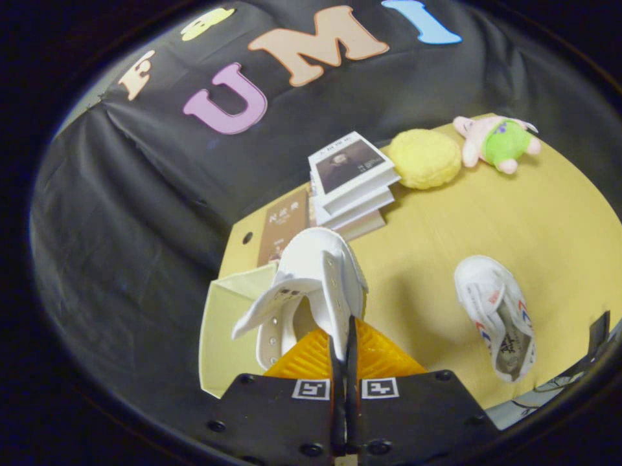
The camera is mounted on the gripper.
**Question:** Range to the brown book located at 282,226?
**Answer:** About 0.574 metres

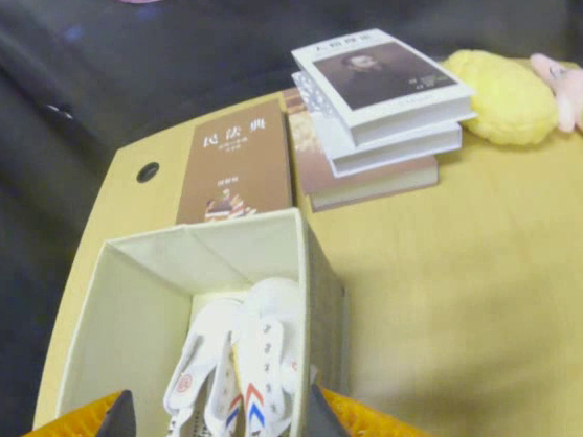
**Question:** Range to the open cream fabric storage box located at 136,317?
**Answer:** About 0.295 metres

